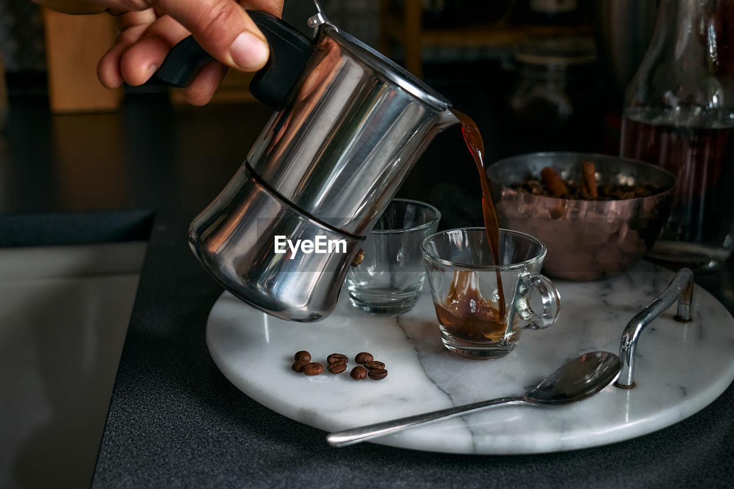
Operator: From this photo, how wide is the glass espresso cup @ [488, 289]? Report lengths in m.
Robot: ~0.068 m
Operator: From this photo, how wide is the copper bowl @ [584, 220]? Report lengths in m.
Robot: ~0.096 m
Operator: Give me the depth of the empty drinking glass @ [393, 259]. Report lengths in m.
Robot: ~0.633 m
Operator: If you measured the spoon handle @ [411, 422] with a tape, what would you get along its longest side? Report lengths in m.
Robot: ~0.087 m
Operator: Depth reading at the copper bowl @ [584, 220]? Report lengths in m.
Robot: ~0.638 m
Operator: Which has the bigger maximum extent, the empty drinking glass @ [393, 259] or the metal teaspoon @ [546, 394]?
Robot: The metal teaspoon
